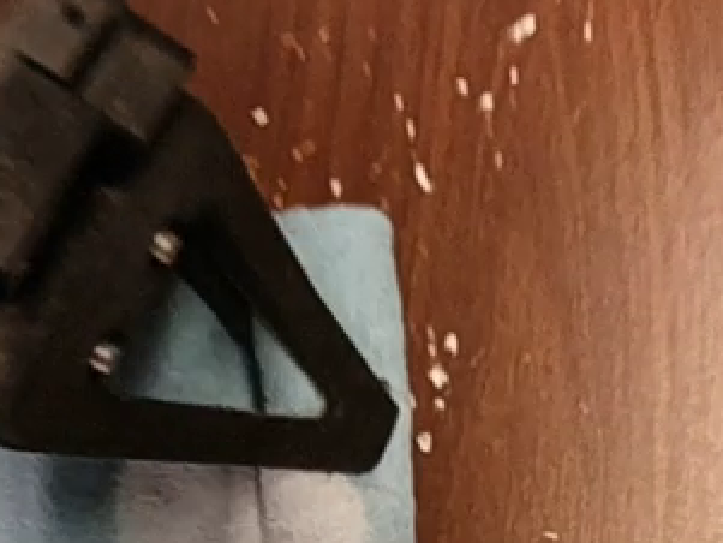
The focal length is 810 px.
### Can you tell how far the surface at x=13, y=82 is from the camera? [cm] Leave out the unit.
9.9

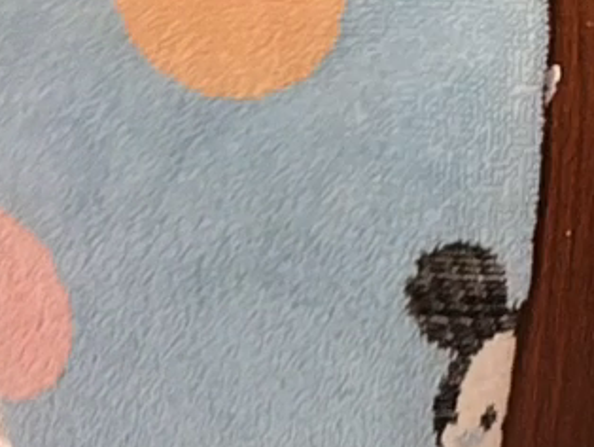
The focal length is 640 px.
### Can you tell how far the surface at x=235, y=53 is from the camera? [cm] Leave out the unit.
12.6

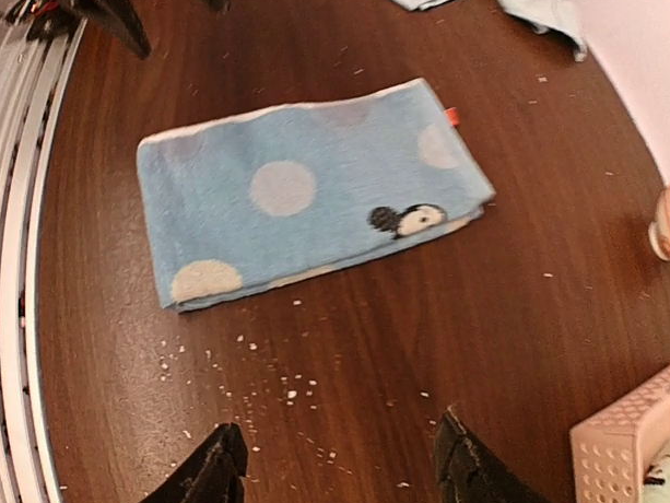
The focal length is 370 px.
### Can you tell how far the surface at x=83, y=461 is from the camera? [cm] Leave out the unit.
18.8

